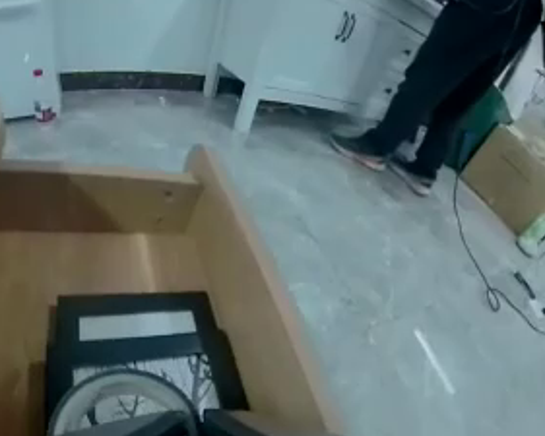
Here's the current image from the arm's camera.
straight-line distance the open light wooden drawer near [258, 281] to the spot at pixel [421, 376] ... 70cm
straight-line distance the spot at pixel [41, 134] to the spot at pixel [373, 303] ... 118cm
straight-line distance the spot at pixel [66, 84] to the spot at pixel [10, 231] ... 132cm
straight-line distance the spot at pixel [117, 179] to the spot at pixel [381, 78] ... 149cm
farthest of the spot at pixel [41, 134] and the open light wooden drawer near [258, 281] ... The spot at pixel [41, 134]
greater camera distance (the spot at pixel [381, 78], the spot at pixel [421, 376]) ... The spot at pixel [381, 78]
